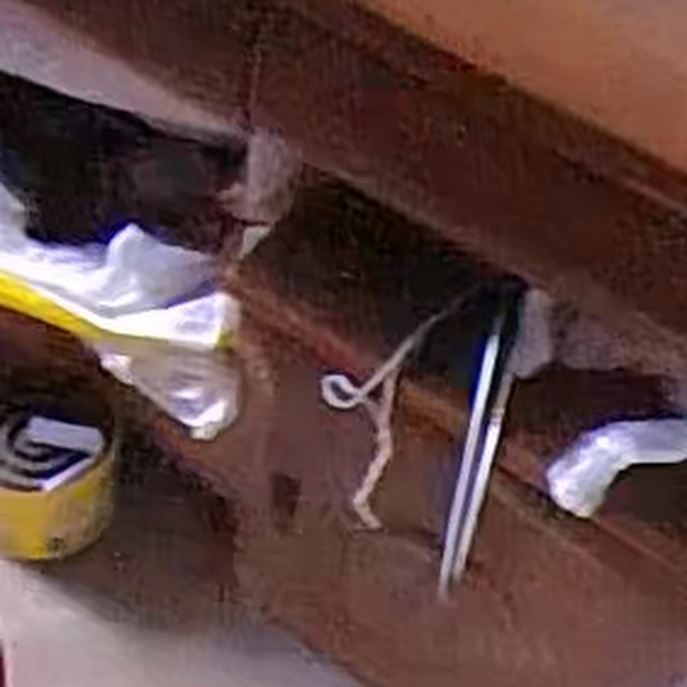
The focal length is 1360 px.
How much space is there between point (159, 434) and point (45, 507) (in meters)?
0.115

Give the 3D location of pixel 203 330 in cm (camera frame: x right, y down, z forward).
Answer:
(-7.3, -0.7, 70.6)

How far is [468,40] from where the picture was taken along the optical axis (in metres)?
0.453

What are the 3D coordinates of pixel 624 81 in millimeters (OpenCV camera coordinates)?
(90, -84, 452)

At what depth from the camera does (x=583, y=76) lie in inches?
17.83

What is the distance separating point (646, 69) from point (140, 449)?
635 mm

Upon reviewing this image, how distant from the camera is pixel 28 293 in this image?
0.757 meters

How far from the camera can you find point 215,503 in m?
1.003

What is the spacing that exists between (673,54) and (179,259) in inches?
13.26

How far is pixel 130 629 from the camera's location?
3.359ft

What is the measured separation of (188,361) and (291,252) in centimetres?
12.8

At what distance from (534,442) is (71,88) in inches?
12.58

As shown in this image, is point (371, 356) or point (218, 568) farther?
point (218, 568)

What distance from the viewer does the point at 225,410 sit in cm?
73.7

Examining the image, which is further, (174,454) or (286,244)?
(174,454)

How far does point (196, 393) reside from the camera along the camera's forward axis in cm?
73.5

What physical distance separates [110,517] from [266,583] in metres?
0.132

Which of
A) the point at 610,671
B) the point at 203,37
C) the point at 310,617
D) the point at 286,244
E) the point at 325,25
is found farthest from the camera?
the point at 310,617

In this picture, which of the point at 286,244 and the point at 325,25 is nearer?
the point at 325,25

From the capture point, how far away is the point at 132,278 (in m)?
0.735

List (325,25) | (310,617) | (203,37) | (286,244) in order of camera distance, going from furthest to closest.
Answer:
(310,617)
(286,244)
(203,37)
(325,25)

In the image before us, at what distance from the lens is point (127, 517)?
1.025 m

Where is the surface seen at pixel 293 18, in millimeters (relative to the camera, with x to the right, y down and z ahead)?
(-18, -118, 498)
